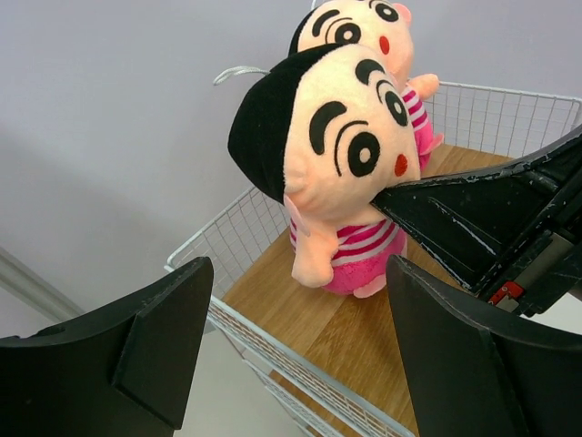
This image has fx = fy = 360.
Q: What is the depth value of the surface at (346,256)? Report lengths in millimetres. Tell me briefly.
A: That's 233 mm.
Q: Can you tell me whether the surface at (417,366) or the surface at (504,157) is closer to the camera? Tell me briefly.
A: The surface at (417,366) is nearer.
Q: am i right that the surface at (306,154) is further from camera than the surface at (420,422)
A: yes
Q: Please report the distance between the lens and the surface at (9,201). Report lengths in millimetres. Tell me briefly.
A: Roughly 481 mm.
